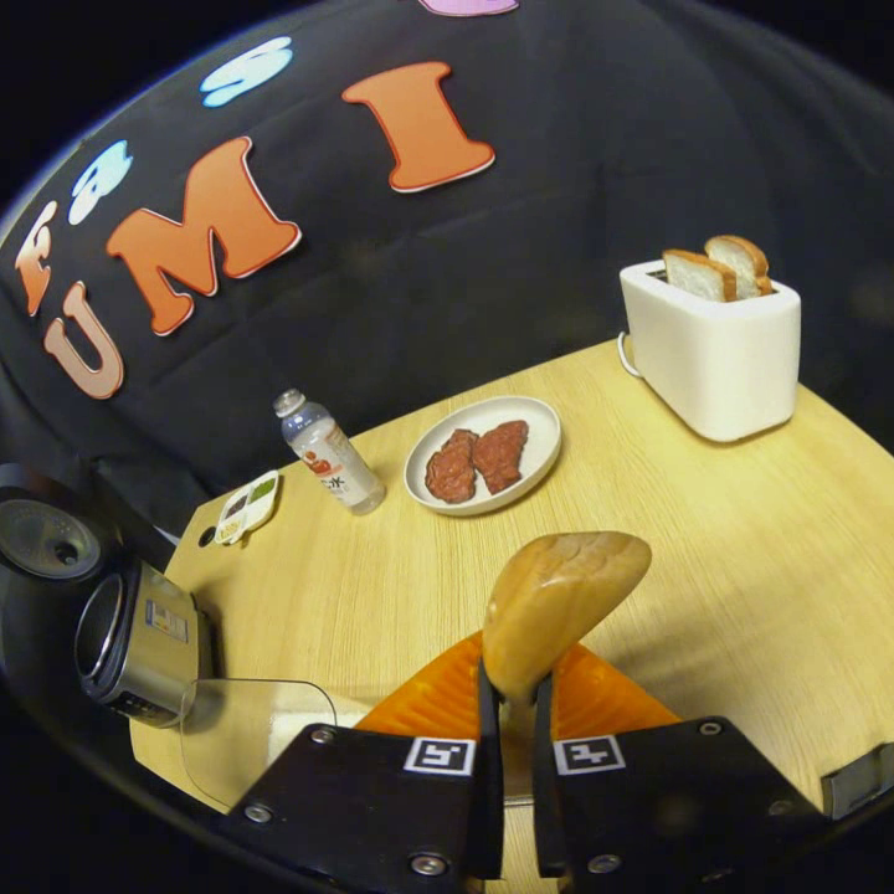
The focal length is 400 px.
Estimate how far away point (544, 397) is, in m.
0.570
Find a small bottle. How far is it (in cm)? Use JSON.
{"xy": [316, 438], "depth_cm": 42.7}
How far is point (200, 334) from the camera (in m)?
0.543
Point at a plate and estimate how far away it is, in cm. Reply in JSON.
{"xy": [509, 407], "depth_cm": 54.2}
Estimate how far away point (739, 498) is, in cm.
31.5
